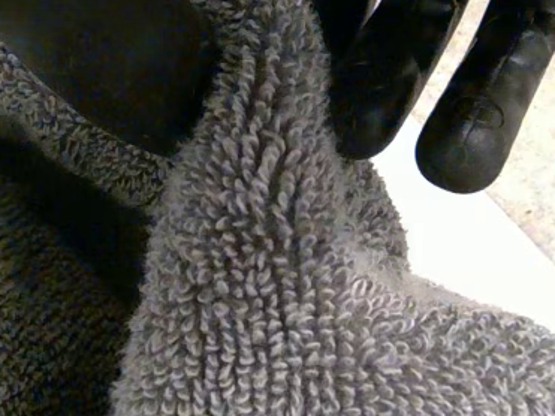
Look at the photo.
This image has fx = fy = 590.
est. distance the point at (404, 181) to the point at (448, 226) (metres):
0.06
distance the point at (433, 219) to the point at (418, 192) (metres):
0.03
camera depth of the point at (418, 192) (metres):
0.53
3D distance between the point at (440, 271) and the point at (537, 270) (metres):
0.16
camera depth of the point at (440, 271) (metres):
0.47
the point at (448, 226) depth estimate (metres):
0.52
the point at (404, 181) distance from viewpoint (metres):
0.53
